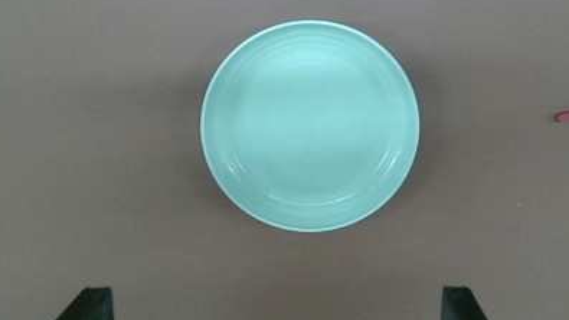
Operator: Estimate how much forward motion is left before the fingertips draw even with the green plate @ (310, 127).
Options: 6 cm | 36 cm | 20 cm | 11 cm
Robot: 36 cm
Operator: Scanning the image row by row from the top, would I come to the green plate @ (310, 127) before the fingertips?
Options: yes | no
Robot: yes
